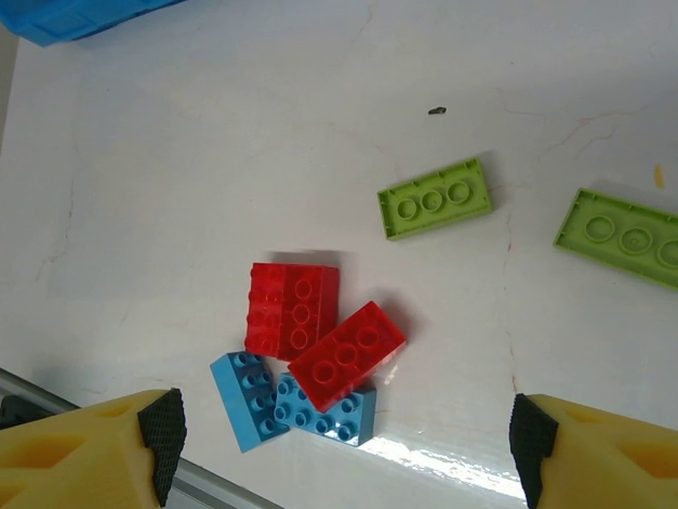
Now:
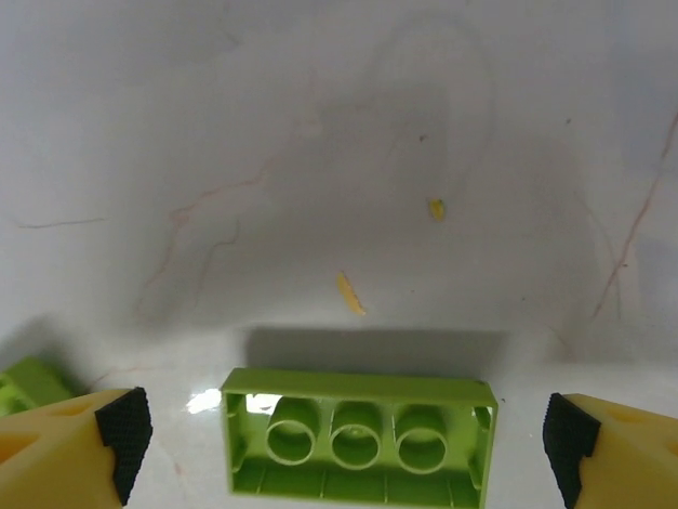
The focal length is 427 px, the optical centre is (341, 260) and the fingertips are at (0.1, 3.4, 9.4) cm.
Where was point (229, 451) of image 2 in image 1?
[565, 221]
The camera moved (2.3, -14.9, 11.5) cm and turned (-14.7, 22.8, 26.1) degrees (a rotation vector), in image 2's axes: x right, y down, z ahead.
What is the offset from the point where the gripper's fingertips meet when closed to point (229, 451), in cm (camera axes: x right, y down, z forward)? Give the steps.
In image 1: (565, 221)
Lens distortion: small
Without the rotation = (565, 221) rotated by (14.7, -22.8, -26.1) degrees = (329, 61)
Shift in y = 61 - 451 = -390 px
Pixels from centre = 61 - 260 = -199 px
Depth = (focal length · move down - pixels from centre · move ahead) / shift = (427 · (-14.9) - (-199) · 11.5) / (-390) = (-6362.3 - (-2288.5)) / (-390) = -4073.8 / (-390) = 10.4 cm
Right of the camera = (x - centre x) · depth / focal length = (229 - 341) · 10.4 / 427 = -2.7 cm
Down from the camera = (y - centre y) · depth / focal length = (451 - 260) · 10.4 / 427 = 4.7 cm
From the fingertips = (right, down, depth) - fingertips = (-2.7, 4.7, 10.4) - (0.1, 3.4, 9.4) = (-2.8, 1.3, 1.0) cm
Is that point where the fingertips would close? maybe
